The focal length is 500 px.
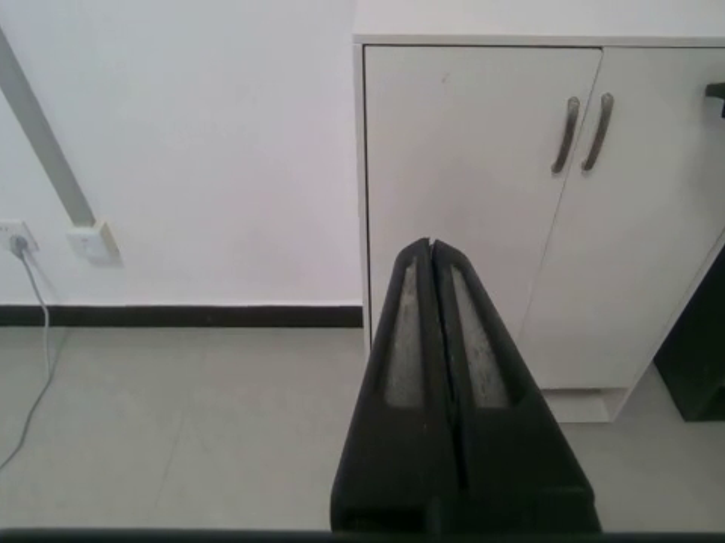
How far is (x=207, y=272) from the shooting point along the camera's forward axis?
1.181 meters

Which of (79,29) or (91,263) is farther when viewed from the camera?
(91,263)

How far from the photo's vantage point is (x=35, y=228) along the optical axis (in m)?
1.107

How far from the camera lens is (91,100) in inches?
35.65

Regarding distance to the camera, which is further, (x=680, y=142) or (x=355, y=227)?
(x=355, y=227)

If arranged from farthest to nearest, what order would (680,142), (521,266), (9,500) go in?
(9,500) > (521,266) > (680,142)

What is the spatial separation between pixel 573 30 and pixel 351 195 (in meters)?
0.570

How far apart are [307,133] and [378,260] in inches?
13.29

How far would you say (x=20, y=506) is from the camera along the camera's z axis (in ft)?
3.300

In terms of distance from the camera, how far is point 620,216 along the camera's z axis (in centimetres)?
68.2

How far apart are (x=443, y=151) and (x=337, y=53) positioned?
13.31 inches

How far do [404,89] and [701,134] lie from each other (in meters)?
0.382

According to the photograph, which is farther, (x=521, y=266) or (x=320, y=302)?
(x=320, y=302)

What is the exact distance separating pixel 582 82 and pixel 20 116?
925 millimetres

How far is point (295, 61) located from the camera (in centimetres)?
84.2

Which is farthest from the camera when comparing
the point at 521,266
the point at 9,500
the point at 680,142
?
the point at 9,500

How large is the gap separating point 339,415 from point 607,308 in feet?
2.016

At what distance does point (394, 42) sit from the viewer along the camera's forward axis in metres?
0.520

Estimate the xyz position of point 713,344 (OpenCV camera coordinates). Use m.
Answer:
(0.716, 0.149, 0.966)

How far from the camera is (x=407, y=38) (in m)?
0.517

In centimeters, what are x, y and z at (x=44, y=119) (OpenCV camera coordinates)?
(-57.5, -27.5, 93.2)

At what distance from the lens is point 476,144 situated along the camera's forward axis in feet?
1.979

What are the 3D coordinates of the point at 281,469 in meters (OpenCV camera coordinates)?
(-0.167, 0.412, 1.035)
